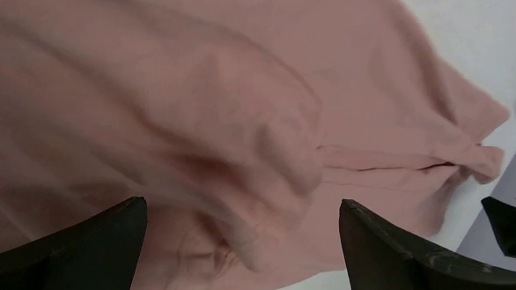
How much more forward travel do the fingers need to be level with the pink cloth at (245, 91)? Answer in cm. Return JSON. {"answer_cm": 5.5}
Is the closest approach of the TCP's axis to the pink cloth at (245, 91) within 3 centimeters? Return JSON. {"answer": true}
